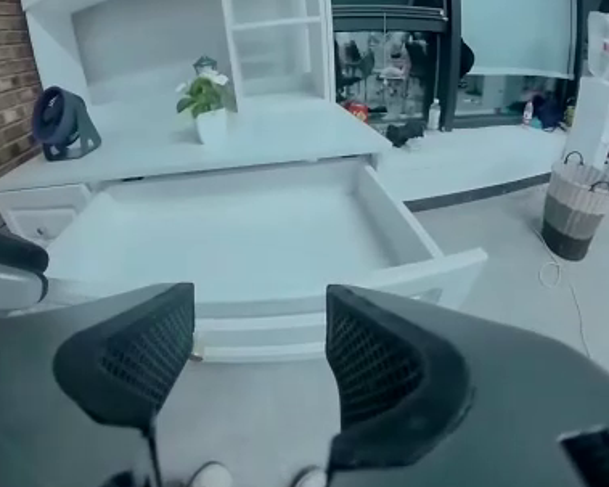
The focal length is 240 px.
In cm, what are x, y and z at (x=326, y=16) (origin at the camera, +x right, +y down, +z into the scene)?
(9.1, -59.0, 47.6)

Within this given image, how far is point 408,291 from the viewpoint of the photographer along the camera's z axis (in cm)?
24.5

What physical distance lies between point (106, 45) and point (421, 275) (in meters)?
1.24

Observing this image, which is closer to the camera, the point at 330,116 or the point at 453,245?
the point at 330,116

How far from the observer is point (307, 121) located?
507 millimetres

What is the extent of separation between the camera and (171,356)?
0.297 feet

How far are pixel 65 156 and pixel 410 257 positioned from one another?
2.570 feet

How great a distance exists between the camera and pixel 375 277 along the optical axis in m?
0.23

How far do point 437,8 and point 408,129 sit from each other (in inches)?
28.80

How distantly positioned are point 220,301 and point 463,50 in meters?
1.78

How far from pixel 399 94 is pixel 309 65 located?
0.92 m

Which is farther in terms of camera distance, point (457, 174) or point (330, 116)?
point (457, 174)

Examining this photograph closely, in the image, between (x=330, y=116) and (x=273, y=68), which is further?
(x=273, y=68)

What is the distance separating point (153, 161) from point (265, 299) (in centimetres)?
35.1

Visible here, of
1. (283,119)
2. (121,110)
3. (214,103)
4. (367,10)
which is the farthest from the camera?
(367,10)

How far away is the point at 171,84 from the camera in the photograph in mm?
726

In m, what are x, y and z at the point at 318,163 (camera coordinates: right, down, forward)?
(0.031, -0.151, 0.453)

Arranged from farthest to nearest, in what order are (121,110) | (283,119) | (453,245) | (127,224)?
1. (453,245)
2. (121,110)
3. (283,119)
4. (127,224)

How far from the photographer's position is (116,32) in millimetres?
531

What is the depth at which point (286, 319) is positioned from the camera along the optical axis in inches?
9.90

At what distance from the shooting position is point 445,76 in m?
1.16

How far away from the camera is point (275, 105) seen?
643 mm

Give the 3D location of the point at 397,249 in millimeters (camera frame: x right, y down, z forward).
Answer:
(136, 13, 364)
